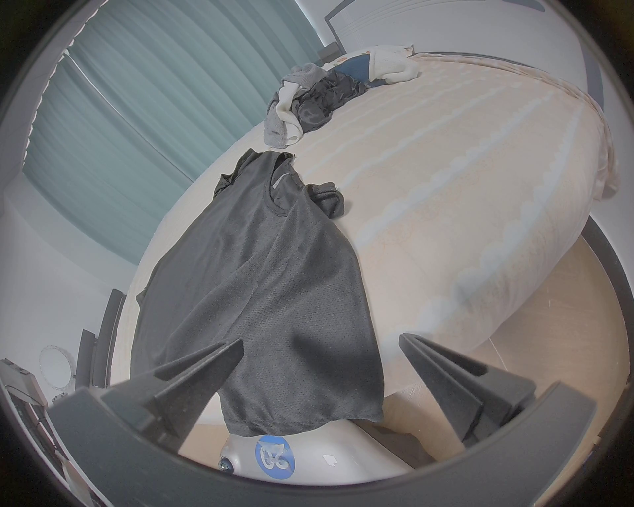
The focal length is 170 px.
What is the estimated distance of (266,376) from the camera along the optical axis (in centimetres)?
10.5

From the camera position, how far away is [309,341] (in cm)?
10.4

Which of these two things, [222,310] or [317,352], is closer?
[317,352]

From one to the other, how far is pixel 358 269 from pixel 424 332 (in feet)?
0.196

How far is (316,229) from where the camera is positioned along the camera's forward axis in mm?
134

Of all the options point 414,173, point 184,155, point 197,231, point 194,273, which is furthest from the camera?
point 184,155

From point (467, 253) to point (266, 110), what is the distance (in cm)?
175.7

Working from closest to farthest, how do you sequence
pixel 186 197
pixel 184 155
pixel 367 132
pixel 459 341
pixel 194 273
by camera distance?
1. pixel 459 341
2. pixel 367 132
3. pixel 194 273
4. pixel 186 197
5. pixel 184 155

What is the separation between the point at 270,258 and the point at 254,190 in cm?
19.3

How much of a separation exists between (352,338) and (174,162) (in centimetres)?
197.2

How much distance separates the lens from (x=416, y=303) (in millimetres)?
94

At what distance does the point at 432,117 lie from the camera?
173mm

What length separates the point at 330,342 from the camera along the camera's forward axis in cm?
10.1

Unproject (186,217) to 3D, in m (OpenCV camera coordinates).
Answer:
(-0.488, -0.139, 0.539)

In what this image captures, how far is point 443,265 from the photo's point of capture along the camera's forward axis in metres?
0.095

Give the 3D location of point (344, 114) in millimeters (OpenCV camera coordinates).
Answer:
(62, -311, 313)

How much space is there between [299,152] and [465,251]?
30.7cm

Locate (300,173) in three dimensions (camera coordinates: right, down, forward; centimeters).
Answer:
(-2.5, -12.3, 24.7)

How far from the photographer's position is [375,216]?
140 millimetres

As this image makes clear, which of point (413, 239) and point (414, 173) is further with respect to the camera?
point (414, 173)

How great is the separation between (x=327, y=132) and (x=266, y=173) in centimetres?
14.3

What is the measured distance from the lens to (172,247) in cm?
41.6

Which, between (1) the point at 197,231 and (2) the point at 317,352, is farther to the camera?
(1) the point at 197,231
